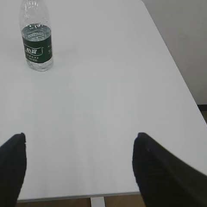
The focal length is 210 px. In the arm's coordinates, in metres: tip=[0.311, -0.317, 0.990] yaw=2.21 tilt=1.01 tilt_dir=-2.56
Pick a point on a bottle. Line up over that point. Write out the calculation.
Bottle: pixel (37, 36)
Where the gripper would land: (62, 198)
Gap right in the image ≈ -0.057 m
Gap up in the image ≈ 0.274 m
Image right, in the arm's axes = (cos(yaw), sin(yaw)) = (cos(2.21), sin(2.21)) = (-0.597, 0.803)
Image up, in the arm's axes = (-sin(yaw), cos(yaw)) = (-0.803, -0.597)
Move = gap right * image right + gap up * image up = -0.057 * (-0.597, 0.803) + 0.274 * (-0.803, -0.597) = (-0.186, -0.209) m
Target = tip + move = (0.311, -0.317) + (-0.186, -0.209) = (0.125, -0.526) m
Length of the move = sqrt((-0.186)^2 + (-0.209)^2) = 0.280 m
Lined up to begin with (within 0.02 m)? 0.280 >= 0.02, so no
